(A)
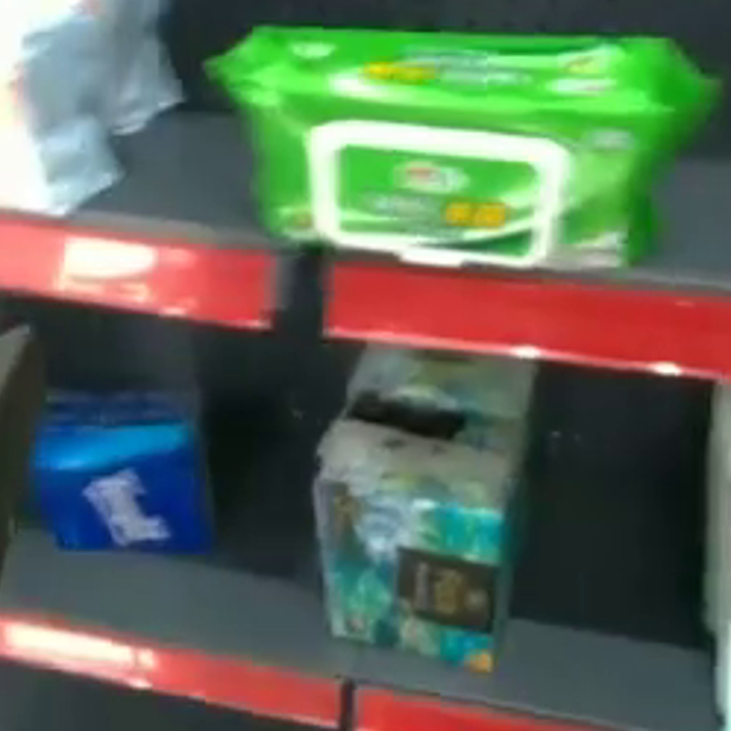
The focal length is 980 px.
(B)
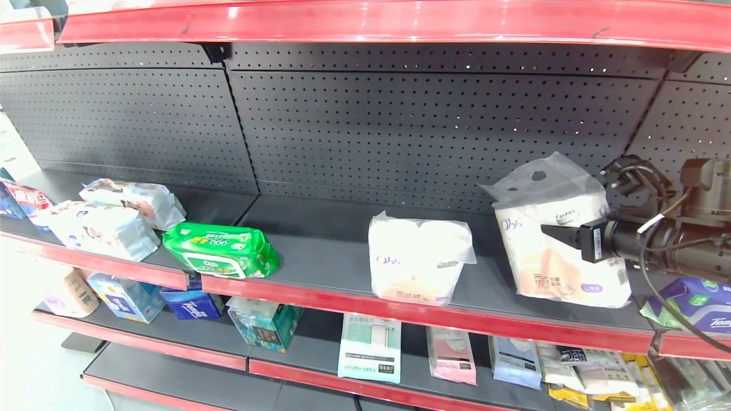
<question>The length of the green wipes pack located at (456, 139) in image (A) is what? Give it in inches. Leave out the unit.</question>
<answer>7.6</answer>
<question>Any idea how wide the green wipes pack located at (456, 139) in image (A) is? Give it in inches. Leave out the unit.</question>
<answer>4.3</answer>
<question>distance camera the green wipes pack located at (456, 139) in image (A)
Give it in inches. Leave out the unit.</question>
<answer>17.0</answer>
